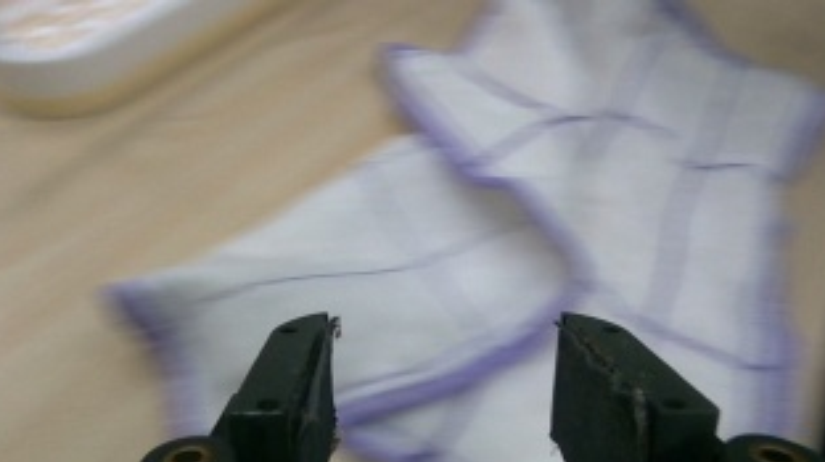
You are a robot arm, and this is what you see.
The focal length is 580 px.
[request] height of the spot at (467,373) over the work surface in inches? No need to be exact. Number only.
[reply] 0
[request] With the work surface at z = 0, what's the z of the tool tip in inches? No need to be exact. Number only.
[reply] 2
